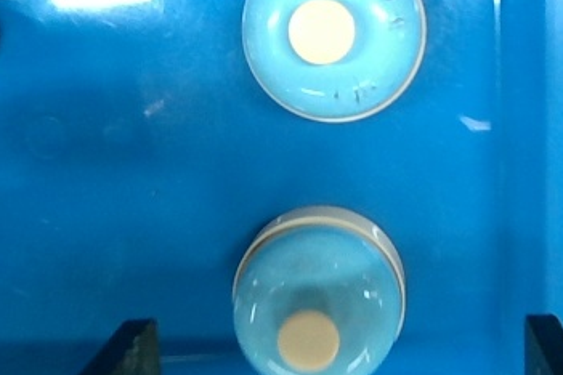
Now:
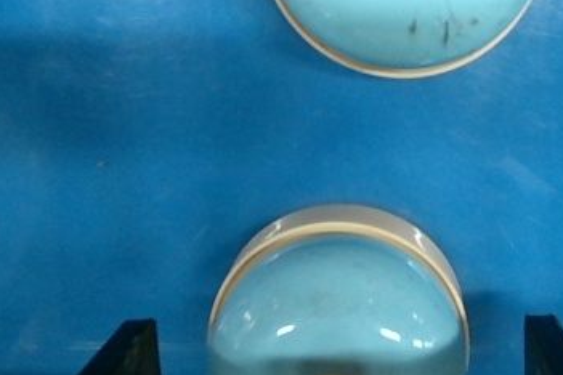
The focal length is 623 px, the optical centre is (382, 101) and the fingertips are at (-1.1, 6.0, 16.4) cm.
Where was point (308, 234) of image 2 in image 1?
[291, 227]
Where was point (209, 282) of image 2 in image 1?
[231, 268]
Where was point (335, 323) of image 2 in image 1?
[308, 278]
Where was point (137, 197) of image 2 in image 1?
[179, 214]
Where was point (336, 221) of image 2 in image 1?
[309, 217]
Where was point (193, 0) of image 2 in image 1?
[206, 80]
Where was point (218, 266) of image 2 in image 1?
[237, 257]
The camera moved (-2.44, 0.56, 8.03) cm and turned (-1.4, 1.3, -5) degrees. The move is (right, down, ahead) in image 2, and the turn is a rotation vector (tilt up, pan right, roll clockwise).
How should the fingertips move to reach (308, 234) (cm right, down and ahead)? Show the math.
Match in image 1: (291, 227)
Lens distortion: small
Without the rotation = (291, 227) rotated by (1.4, -1.3, 5) degrees = (267, 203)
Parallax in x = 267 - 308 = -41 px
Pixels from centre = 267 - 382 = -115 px
Depth = (focal length * move right - pixels from centre * move ahead) / parallax = (623 * (-2.44) - (-115) * 8.03) / (-41) = (-1520.12 - (-923.45)) / (-41) = -596.67 / (-41) = 14.6 cm
Right of the camera = (x - centre x) * depth / focal length = (308 - 382) * 14.6 / 623 = -1.7 cm
Down from the camera = (y - centre y) * depth / focal length = (234 - 101) * 14.6 / 623 = 3.1 cm
Offset = (right, down, depth) - fingertips = (-1.7, 3.1, 14.6) - (-1.1, 6.0, 16.4) = (-0.6, -2.9, -1.8) cm
If I closed now, would that point be between the fingertips? no
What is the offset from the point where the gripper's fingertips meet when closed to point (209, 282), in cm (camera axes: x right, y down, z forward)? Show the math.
Match in image 1: (231, 268)
Lens distortion: small
Without the rotation = (231, 268) rotated by (1.4, -1.3, 5) degrees = (204, 238)
Parallax in y = 238 - 282 = -44 px
Pixels from centre = 238 - 101 = 137 px
Depth = (focal length * move down - pixels from centre * move ahead) / parallax = (623 * 0.56 - 137 * 8.03) / (-44) = (348.88 - 1100.11) / (-44) = -751.23 / (-44) = 17.1 cm
Right of the camera = (x - centre x) * depth / focal length = (209 - 382) * 17.1 / 623 = -4.7 cm
Down from the camera = (y - centre y) * depth / focal length = (282 - 101) * 17.1 / 623 = 5.0 cm
Offset = (right, down, depth) - fingertips = (-4.7, 5.0, 17.1) - (-1.1, 6.0, 16.4) = (-3.6, -1.0, 0.7) cm
If I closed now, would that point be between the fingertips? maybe
